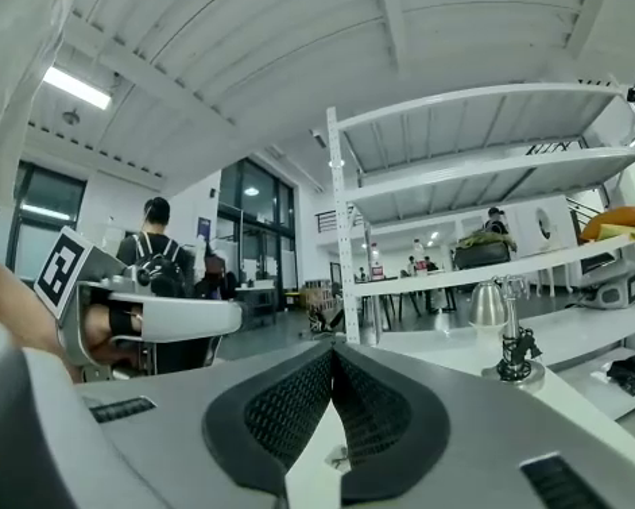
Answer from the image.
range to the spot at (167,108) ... 157.7 cm
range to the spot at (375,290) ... 78.0 cm
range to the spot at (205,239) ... 363.2 cm
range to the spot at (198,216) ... 355.8 cm
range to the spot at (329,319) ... 313.3 cm
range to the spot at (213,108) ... 172.9 cm
